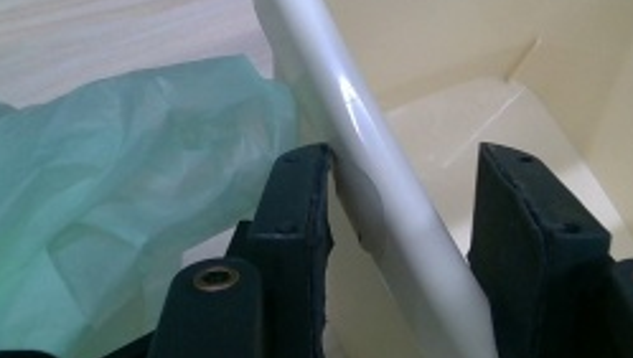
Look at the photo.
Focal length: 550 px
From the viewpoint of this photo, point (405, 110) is 0.256 m away.
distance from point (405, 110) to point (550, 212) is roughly 0.187 m
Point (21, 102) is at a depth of 0.250 m.
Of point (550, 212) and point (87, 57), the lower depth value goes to point (550, 212).
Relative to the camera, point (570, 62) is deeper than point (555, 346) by 0.161 m.
